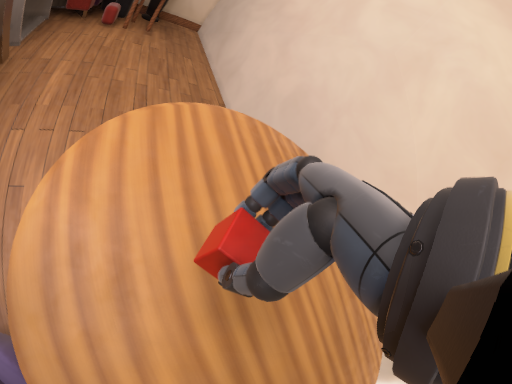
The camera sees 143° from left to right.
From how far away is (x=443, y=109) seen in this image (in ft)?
1.814

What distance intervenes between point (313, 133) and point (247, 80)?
775 millimetres

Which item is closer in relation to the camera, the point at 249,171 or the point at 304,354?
the point at 304,354

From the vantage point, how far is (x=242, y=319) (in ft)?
0.785

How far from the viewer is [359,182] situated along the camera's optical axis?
7.4 centimetres

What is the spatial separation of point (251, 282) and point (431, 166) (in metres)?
0.910

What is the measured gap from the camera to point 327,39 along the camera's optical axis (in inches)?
36.58

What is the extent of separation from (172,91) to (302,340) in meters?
1.584

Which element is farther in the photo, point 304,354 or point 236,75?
point 236,75

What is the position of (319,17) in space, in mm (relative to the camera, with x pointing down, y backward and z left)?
(-1128, -943, -410)

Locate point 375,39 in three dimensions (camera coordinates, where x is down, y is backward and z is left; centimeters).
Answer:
(-79.0, -72.6, -61.9)

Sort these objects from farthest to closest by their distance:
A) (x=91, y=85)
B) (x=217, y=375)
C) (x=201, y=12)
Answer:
1. (x=201, y=12)
2. (x=91, y=85)
3. (x=217, y=375)

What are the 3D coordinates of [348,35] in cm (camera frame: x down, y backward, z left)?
(-87.6, -83.1, -51.8)

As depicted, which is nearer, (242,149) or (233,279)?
(233,279)

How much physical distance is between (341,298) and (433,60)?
104.2cm

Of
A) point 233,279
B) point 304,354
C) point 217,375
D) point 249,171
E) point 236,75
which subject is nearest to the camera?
point 233,279

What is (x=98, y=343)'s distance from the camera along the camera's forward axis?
0.121 meters

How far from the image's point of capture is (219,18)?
1.826 m

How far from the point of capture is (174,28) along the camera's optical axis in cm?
189.5

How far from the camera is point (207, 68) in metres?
1.808

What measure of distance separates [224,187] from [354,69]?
38.46 inches

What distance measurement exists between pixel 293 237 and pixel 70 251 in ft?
0.748

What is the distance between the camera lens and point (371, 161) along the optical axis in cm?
82.4
